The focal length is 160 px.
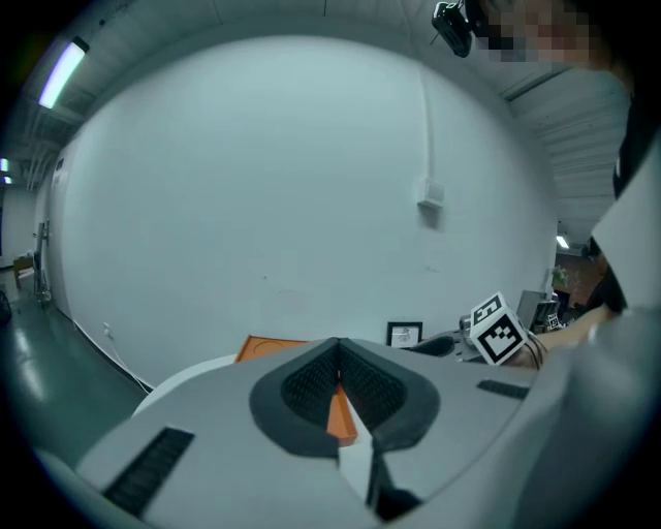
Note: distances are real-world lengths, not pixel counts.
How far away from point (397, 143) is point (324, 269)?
52.0 centimetres

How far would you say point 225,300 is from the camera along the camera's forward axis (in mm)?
471

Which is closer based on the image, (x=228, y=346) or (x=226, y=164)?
(x=226, y=164)

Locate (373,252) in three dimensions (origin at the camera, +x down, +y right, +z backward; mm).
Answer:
(-37, 134, -499)

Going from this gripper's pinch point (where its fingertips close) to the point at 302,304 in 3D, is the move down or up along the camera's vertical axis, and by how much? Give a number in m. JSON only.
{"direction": "down", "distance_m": 0.080}

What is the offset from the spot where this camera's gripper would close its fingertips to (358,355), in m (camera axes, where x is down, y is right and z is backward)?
(-0.001, 0.007, 0.029)

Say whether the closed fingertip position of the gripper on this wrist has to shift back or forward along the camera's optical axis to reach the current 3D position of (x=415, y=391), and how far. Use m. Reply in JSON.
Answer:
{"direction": "back", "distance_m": 0.066}

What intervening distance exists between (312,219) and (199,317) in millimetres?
555

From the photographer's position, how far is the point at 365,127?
17.17 inches

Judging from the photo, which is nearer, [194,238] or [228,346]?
[194,238]

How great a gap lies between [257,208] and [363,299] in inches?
17.86

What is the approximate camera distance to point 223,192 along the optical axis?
42.6 cm

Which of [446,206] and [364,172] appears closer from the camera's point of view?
[364,172]

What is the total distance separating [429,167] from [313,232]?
49.7cm

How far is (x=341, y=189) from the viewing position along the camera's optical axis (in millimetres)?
462

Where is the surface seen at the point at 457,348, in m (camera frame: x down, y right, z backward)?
(0.138, 0.202, -0.194)

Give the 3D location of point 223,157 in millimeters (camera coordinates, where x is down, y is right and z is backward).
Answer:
(-364, -370, -406)

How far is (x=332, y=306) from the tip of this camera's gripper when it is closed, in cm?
40.9

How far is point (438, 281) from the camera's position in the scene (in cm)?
53.7

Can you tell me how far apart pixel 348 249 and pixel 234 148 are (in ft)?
1.717

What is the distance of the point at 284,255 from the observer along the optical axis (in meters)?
0.474

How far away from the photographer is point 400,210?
0.488m

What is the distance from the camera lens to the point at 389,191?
1.562ft

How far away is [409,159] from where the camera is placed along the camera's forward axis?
1.528 feet

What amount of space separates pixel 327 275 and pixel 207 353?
1.963 feet
